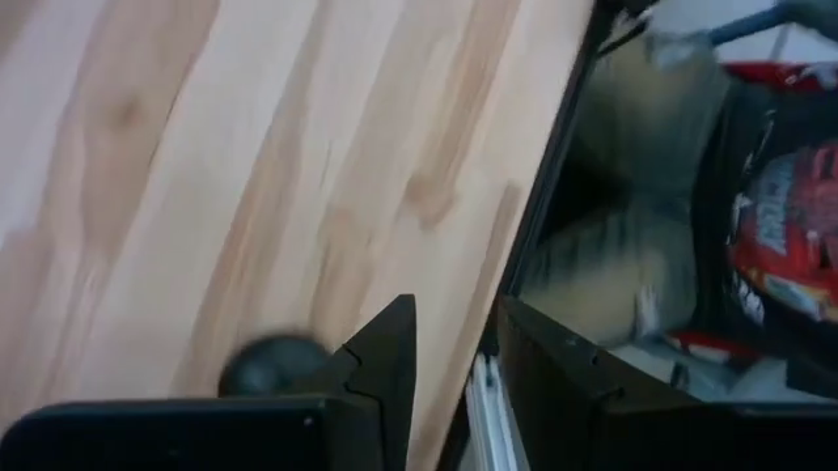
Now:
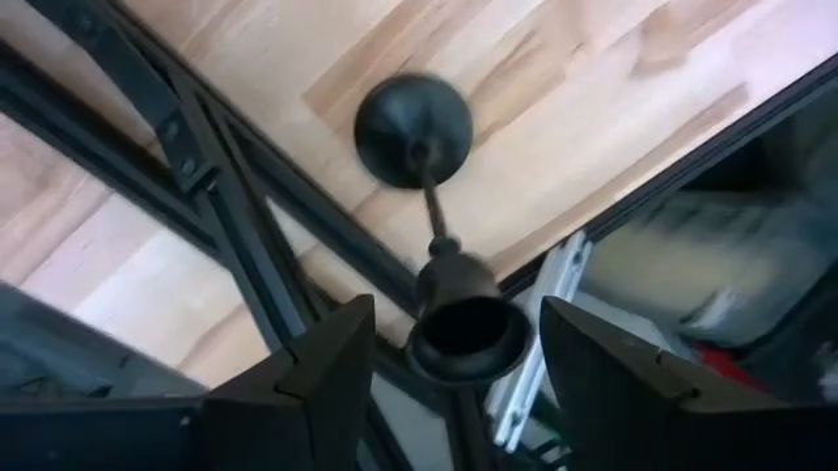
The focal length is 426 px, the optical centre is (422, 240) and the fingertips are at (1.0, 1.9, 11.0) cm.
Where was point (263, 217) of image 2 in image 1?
out of view
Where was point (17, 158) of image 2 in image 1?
out of view
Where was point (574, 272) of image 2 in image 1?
[495, 397]
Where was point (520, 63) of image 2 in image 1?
[334, 276]
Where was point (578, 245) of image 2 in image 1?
[483, 369]
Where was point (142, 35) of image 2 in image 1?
out of view
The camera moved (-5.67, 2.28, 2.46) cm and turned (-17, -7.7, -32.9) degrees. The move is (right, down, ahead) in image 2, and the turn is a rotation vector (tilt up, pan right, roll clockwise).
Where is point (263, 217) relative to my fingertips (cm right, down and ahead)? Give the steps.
In image 1: out of view, so can't triangulate
Depth ≈ 17.7 cm
Right of the camera = (x − centre x) × depth ÷ focal length = (263 − 422) × 17.7 ÷ 426 = -6.6 cm
Down from the camera = (y − centre y) × depth ÷ focal length = (217 − 240) × 17.7 ÷ 426 = -1.0 cm
From the fingertips = (right, down, depth) − fingertips = (-6.6, -1.0, 17.7) − (1.0, 1.9, 11.0) = (-7.6, -2.9, 6.7) cm
Would the fingertips close on that exact spot? no
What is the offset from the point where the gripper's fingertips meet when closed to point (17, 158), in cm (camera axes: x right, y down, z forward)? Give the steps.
In image 1: out of view, so can't triangulate
Depth ≈ 21.7 cm
Right of the camera ≈ -20.9 cm
Down from the camera ≈ -4.2 cm
From the fingertips = (right, down, depth) − fingertips = (-20.9, -4.2, 21.7) − (1.0, 1.9, 11.0) = (-21.9, -6.1, 10.7) cm
Would the fingertips close on that exact spot? no
